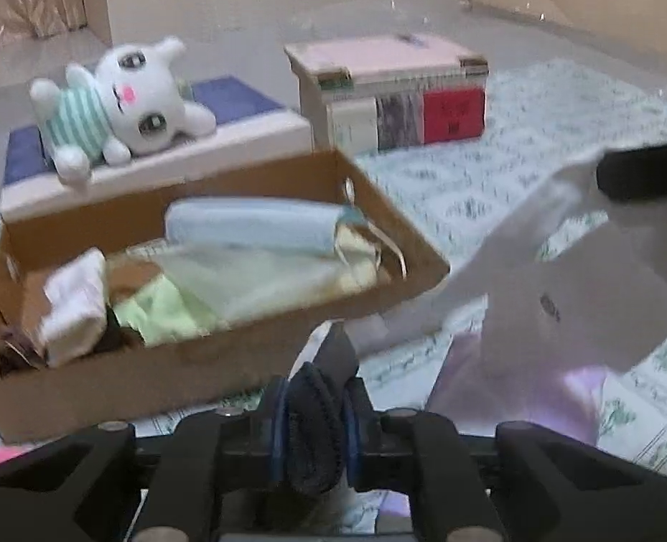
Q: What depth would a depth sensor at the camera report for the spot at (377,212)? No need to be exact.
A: 46 cm
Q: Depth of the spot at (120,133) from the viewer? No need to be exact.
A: 51 cm
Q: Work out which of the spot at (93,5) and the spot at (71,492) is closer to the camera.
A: the spot at (71,492)
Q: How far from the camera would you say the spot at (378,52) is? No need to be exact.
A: 69 cm
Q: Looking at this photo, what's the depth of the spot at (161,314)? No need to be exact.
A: 37 cm
